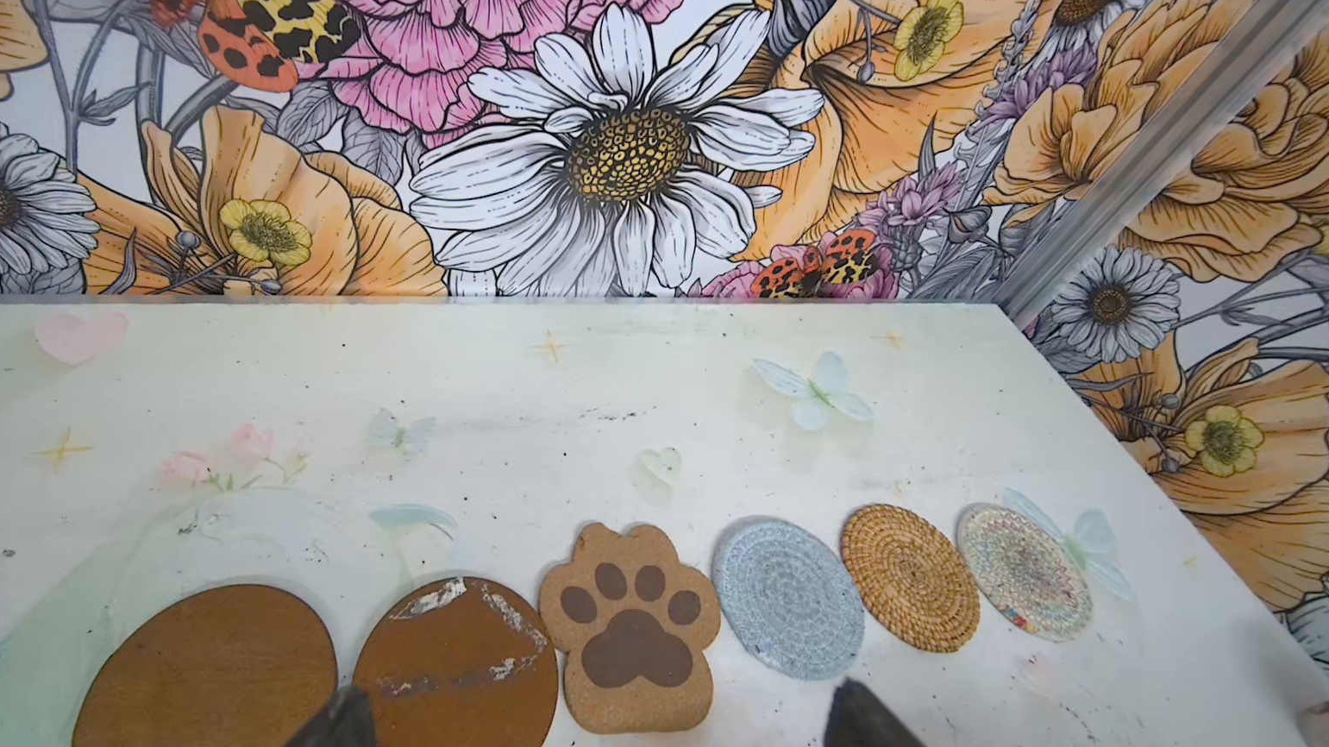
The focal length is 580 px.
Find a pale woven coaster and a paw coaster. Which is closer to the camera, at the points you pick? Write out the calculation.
Pale woven coaster: pixel (914, 583), depth ≈ 43.4 cm
Paw coaster: pixel (627, 608), depth ≈ 36.9 cm
Compare the depths: 36.9 < 43.4
Closer: paw coaster
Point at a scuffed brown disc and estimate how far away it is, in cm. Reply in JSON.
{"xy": [213, 683], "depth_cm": 29.2}
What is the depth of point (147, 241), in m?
0.430
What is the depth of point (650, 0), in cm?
39.5
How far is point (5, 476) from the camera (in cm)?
33.8
